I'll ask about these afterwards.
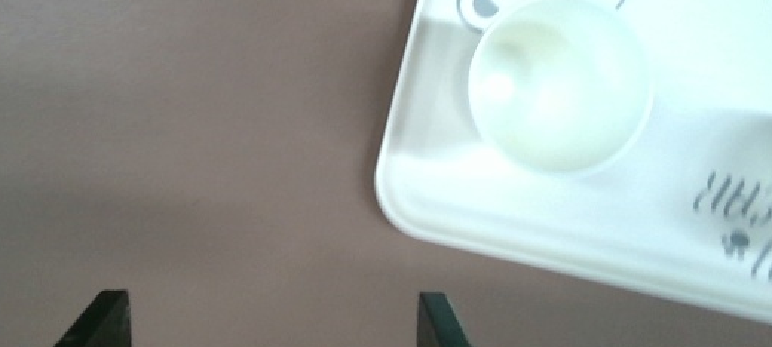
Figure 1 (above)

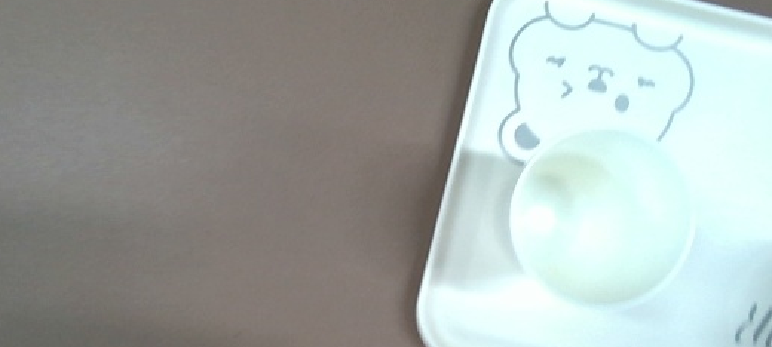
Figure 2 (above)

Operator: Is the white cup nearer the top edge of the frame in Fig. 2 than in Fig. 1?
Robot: No
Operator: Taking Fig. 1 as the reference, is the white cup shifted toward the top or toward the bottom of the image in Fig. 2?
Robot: Toward the bottom
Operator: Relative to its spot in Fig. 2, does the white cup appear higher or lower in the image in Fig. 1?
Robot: Higher
